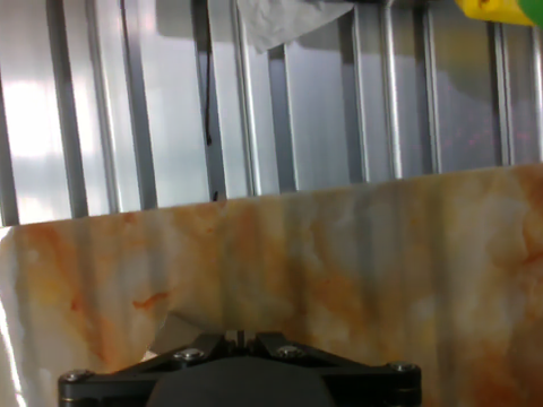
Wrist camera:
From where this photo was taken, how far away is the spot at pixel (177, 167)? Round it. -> 0.29 m
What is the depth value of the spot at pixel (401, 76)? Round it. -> 0.29 m
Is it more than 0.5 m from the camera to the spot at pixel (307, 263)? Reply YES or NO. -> NO
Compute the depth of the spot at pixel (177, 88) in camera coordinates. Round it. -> 0.28 m
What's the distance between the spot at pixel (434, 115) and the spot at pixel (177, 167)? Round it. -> 0.15 m
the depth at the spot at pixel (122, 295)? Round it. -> 0.29 m
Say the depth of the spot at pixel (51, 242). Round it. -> 0.29 m
